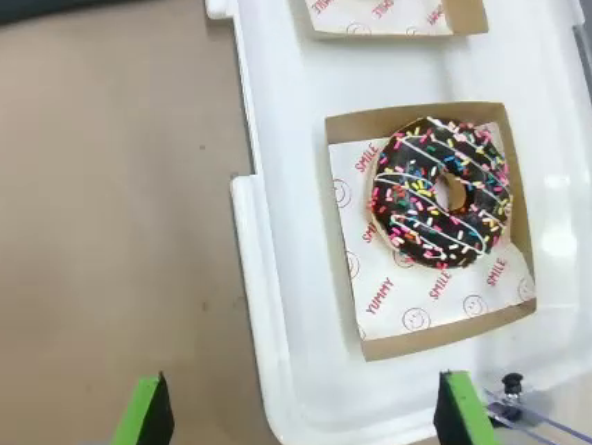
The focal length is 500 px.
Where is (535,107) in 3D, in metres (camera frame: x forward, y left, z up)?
(0.350, -0.186, 0.089)

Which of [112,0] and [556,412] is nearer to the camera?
[112,0]

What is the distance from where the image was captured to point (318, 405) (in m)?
0.296

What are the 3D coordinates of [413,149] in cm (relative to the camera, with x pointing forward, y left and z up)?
(28.4, -6.9, 4.3)

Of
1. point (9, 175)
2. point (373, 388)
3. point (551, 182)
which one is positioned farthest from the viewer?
point (551, 182)

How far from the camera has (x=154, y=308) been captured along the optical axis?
29.0cm

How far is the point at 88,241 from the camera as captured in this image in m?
0.283

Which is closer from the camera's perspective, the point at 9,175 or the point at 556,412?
the point at 9,175

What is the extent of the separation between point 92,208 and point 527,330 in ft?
1.030

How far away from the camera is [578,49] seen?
0.348 metres

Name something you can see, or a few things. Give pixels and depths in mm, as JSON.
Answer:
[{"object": "sprinkled chocolate donut", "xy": [411, 203], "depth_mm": 280}]

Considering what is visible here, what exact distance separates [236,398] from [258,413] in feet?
0.059

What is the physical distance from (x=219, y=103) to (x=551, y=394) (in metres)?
0.331

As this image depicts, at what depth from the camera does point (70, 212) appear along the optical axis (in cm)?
28.1

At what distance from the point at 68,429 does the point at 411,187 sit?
25.8 cm

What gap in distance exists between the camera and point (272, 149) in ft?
0.973

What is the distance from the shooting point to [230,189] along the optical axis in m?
0.277

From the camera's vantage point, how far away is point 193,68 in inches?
11.79
